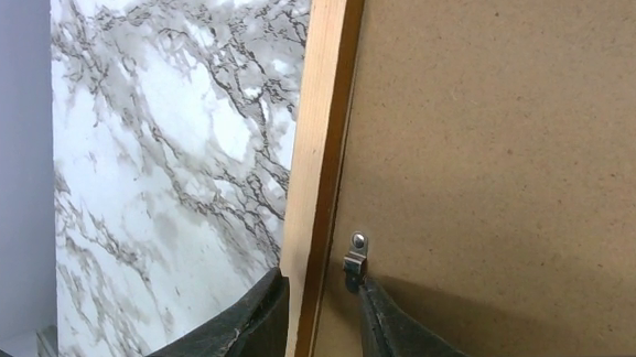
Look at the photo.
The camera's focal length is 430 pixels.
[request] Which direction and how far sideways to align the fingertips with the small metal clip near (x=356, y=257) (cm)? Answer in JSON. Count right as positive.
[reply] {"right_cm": 1.2}
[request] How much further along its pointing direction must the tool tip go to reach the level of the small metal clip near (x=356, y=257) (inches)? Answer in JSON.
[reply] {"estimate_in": 0.4}
